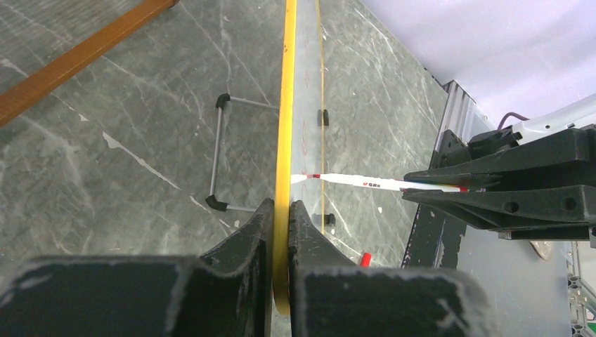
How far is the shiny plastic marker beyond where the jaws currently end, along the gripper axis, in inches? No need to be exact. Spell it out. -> Three inches
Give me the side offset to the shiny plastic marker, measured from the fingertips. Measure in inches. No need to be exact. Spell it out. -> Right: two inches
